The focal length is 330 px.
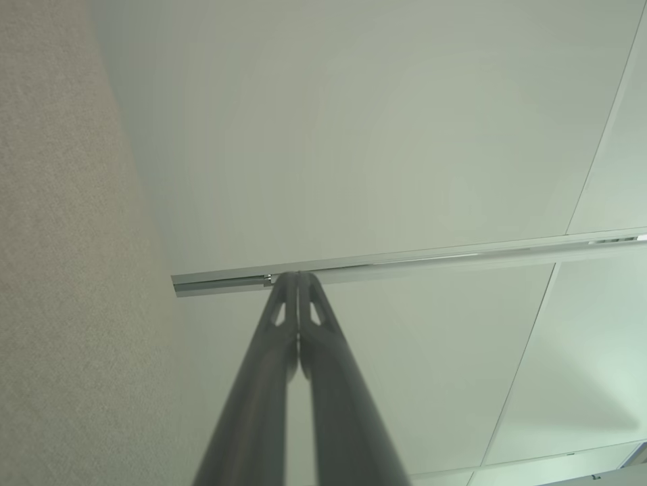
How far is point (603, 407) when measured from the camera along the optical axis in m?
1.285

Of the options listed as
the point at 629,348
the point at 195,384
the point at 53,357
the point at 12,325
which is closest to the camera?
the point at 12,325

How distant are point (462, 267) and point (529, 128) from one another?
1.142 feet

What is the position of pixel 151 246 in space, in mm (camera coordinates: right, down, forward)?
(-189, 3, 351)

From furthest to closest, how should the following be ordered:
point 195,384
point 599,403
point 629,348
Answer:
point 599,403 → point 629,348 → point 195,384

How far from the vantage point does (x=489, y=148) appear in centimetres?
73.5

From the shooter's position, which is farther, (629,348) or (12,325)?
(629,348)

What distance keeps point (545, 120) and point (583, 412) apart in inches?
47.41

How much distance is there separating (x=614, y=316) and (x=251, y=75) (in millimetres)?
1259

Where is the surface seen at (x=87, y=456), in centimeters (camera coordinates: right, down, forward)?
(-15.6, 14.2, 19.8)

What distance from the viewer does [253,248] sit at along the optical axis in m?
0.761

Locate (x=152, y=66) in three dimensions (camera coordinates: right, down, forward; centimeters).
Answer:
(-30.0, -31.0, 56.7)

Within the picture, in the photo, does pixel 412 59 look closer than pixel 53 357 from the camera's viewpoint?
No

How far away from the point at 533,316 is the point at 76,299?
1.120m

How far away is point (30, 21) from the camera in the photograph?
8.04 inches

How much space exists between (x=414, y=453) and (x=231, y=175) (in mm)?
1190

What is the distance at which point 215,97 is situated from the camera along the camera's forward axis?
608 mm

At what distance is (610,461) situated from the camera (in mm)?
1373

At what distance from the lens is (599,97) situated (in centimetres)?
71.9

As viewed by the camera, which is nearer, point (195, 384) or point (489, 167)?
point (195, 384)

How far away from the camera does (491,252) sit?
34.17 inches

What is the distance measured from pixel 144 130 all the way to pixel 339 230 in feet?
1.470

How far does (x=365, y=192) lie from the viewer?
0.740 m
